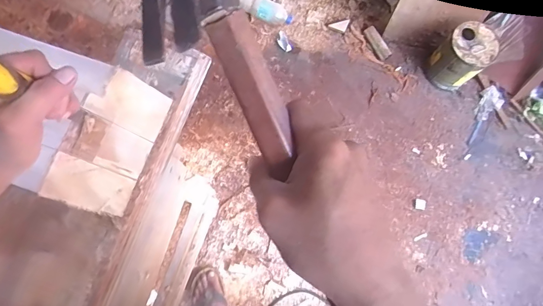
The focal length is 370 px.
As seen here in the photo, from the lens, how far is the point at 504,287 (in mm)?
1287

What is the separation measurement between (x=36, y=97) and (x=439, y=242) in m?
1.31

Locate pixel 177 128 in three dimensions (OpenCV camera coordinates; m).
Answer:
(-0.136, -0.036, 0.534)

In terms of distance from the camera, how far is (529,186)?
135.4 cm

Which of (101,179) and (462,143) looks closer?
(101,179)

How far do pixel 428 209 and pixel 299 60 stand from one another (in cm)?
73.3

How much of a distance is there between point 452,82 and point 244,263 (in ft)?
3.31

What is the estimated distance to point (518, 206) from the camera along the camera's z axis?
134.2 cm

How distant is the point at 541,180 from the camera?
1.38 meters

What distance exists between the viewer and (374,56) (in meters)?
1.43

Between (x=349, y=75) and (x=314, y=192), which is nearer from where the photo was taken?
(x=314, y=192)

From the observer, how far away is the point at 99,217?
46.3 cm

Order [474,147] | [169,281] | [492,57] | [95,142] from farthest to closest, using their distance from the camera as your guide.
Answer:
[474,147]
[492,57]
[169,281]
[95,142]

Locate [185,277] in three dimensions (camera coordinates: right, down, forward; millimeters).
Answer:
(-237, 344, 1018)

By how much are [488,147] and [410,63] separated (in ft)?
1.41

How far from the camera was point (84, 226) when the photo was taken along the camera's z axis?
46.1 cm

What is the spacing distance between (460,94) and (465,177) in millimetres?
332

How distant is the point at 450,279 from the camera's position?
1264 mm

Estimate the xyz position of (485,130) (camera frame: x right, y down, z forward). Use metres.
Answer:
(0.812, -0.084, 1.400)

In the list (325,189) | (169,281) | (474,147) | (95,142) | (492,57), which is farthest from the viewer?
(474,147)

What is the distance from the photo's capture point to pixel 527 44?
136.0 centimetres

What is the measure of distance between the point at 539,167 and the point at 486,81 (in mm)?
379

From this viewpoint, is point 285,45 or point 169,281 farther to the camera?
point 285,45
